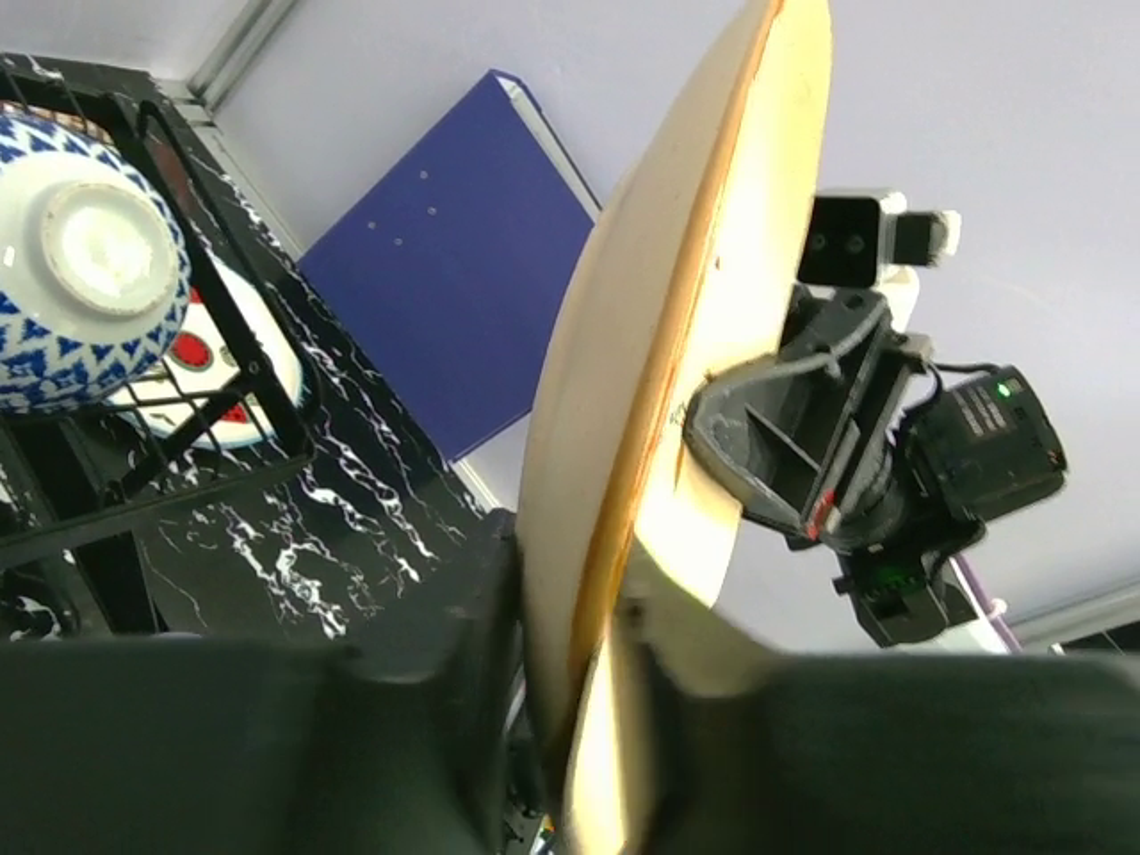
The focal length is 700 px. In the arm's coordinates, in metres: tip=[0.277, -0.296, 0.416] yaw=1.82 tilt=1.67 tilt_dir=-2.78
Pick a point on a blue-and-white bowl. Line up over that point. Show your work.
Blue-and-white bowl: at (93, 244)
Where the gripper would land: left of the image
Offset right in the image ≈ -0.116 m, after correcting for the viewing angle (in raw pixels, the point is right of the landing spot)
Offset up in the image ≈ 0.129 m
Image right, in the arm's axes = (cos(yaw), sin(yaw)) = (cos(1.82), sin(1.82)) = (-0.247, 0.969)
Image up, in the arm's axes = (-sin(yaw), cos(yaw)) = (-0.969, -0.247)
Move = offset right × image right + offset up × image up = -0.116 × (-0.247, 0.969) + 0.129 × (-0.969, -0.247) = (-0.096, -0.144) m
Target = tip + move = (0.277, -0.296) + (-0.096, -0.144) = (0.181, -0.440) m
Distance to move = √((-0.096)² + (-0.144)²) = 0.173 m
Lined up already (within 0.02 m)? 0.173 ≥ 0.02, so no
